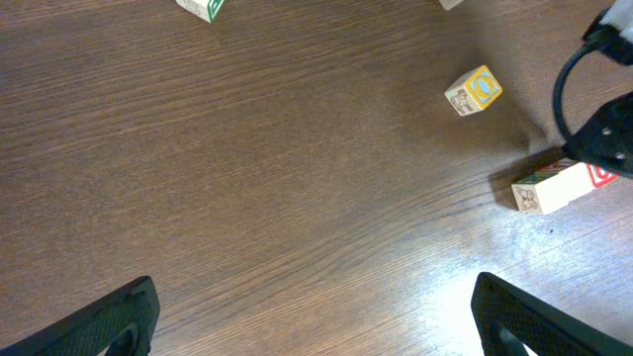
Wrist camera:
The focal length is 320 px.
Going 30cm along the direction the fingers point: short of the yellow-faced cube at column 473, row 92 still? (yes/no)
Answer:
No
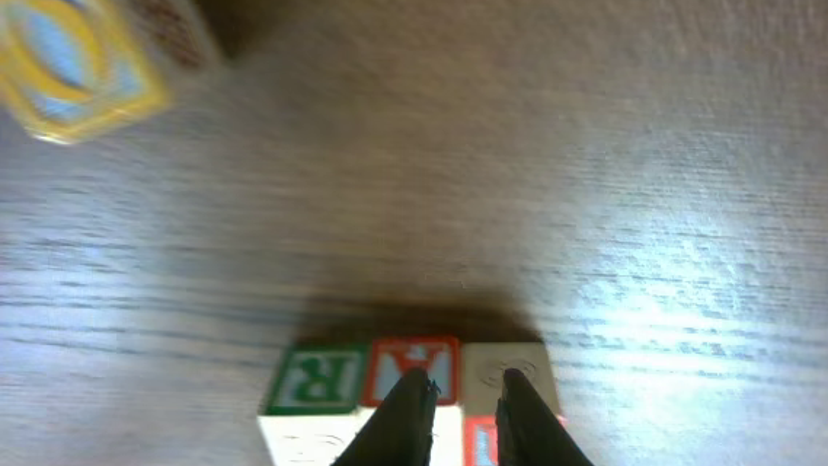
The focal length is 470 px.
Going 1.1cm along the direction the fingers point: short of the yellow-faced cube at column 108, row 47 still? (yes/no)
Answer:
Yes
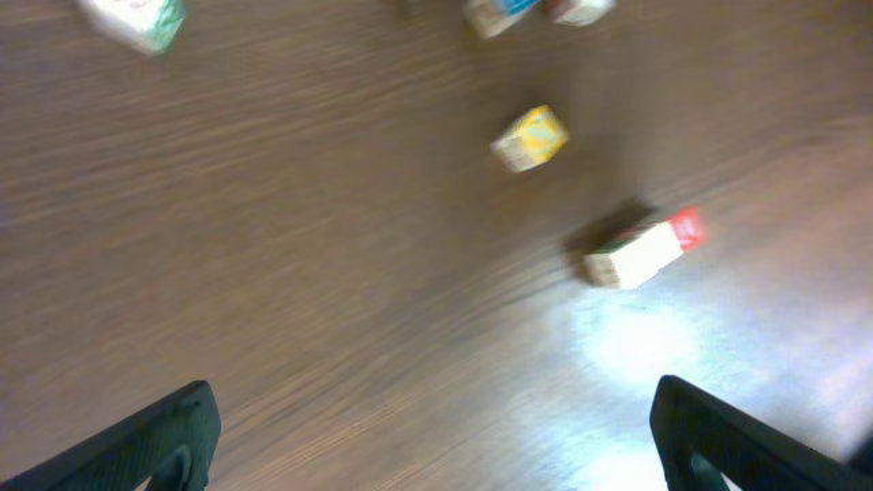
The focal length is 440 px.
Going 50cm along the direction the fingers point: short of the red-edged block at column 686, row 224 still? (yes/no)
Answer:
No
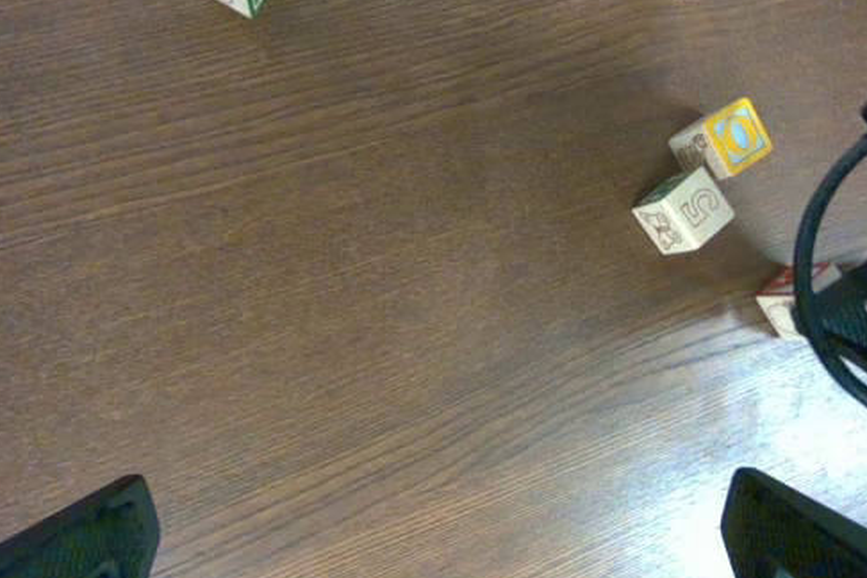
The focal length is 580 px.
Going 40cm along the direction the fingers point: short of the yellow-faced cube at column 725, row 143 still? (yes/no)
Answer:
No
